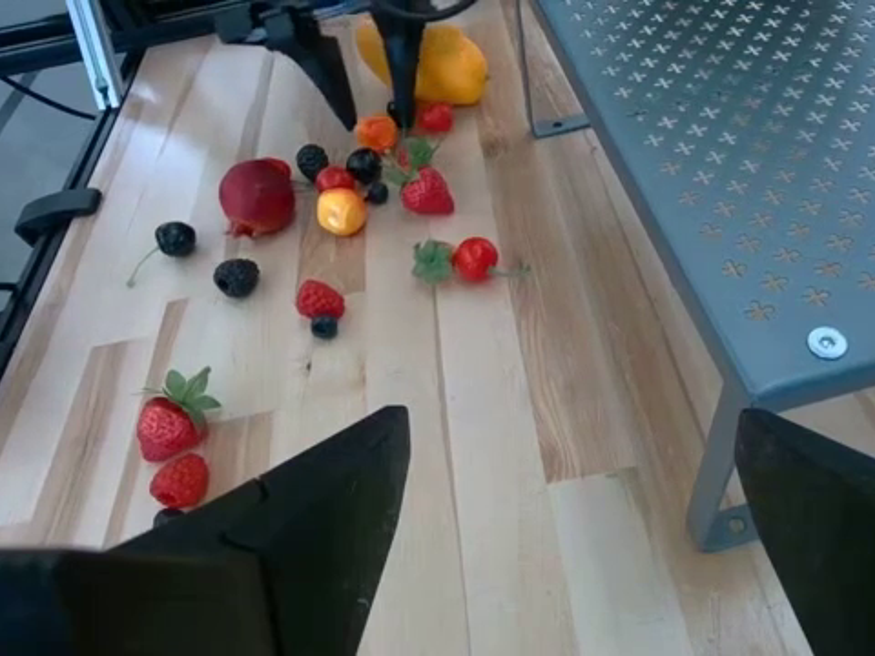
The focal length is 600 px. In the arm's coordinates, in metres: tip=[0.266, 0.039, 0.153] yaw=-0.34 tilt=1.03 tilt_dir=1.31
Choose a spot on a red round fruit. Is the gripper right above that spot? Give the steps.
Red round fruit: at (474, 256)
Where the gripper would land: (602, 628)
Offset right in the picture ≈ -0.057 m
Offset up in the picture ≈ 0.195 m
Picture right, in the arm's axes = (cos(yaw), sin(yaw)) = (cos(-0.34), sin(-0.34)) = (0.943, -0.333)
Picture up, in the arm's axes = (-sin(yaw), cos(yaw)) = (0.333, 0.943)
Move = offset right · picture right + offset up · picture up = -0.057 · (0.943, -0.333) + 0.195 · (0.333, 0.943) = (0.011, 0.203) m
New position = tip + move = (0.266, 0.039) + (0.011, 0.203) = (0.277, 0.242) m
Length of the move = √(0.011² + 0.203²) = 0.203 m
Lined up (within 0.02 m)? 0.203 ≥ 0.02, so no
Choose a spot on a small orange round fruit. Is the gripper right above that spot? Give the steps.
Small orange round fruit: at (341, 212)
Where the gripper would land: (602, 628)
Offset right in the picture ≈ -0.146 m
Offset up in the picture ≈ 0.242 m
Picture right, in the arm's axes = (cos(yaw), sin(yaw)) = (cos(-0.34), sin(-0.34)) = (0.943, -0.333)
Picture up, in the arm's axes = (-sin(yaw), cos(yaw)) = (0.333, 0.943)
Move = offset right · picture right + offset up · picture up = -0.146 · (0.943, -0.333) + 0.242 · (0.333, 0.943) = (-0.057, 0.277) m
New position = tip + move = (0.266, 0.039) + (-0.057, 0.277) = (0.209, 0.316) m
Length of the move = √((-0.057)² + 0.277²) = 0.283 m
Lined up (within 0.02 m)? 0.283 ≥ 0.02, so no
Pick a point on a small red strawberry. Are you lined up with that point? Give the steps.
Small red strawberry: at (434, 117)
Where the gripper would land: (602, 628)
Offset right in the picture ≈ -0.095 m
Offset up in the picture ≈ 0.347 m
Picture right, in the arm's axes = (cos(yaw), sin(yaw)) = (cos(-0.34), sin(-0.34)) = (0.943, -0.333)
Picture up, in the arm's axes = (-sin(yaw), cos(yaw)) = (0.333, 0.943)
Move = offset right · picture right + offset up · picture up = -0.095 · (0.943, -0.333) + 0.347 · (0.333, 0.943) = (0.026, 0.359) m
New position = tip + move = (0.266, 0.039) + (0.026, 0.359) = (0.292, 0.398) m
Length of the move = √(0.026² + 0.359²) = 0.360 m
Lined up (within 0.02 m)? 0.360 ≥ 0.02, so no
